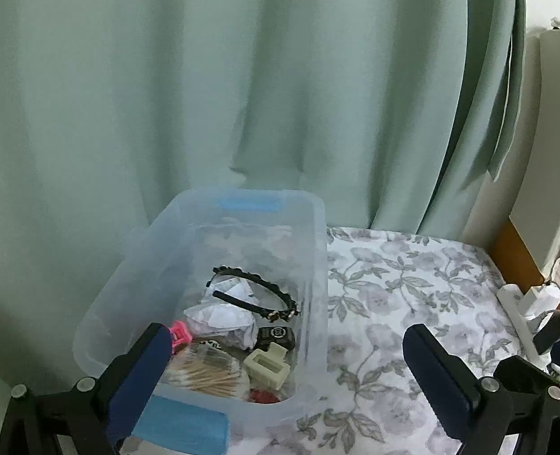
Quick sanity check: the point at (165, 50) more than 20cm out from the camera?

Yes.

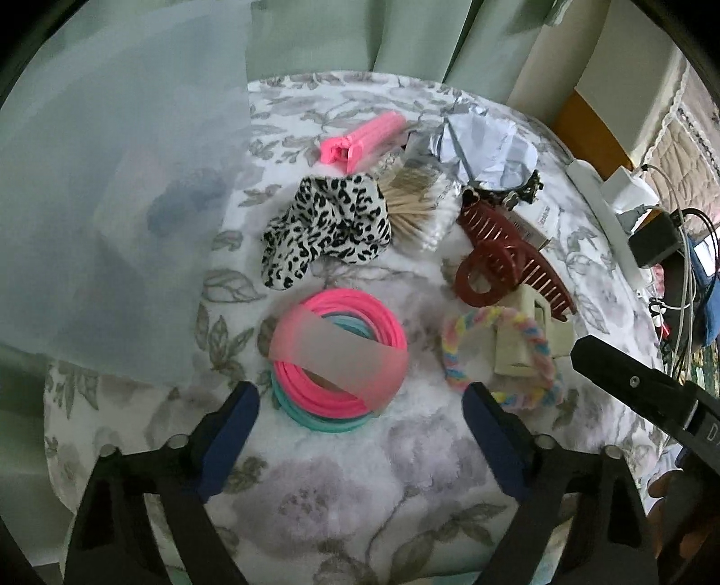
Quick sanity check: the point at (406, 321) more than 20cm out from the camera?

No.

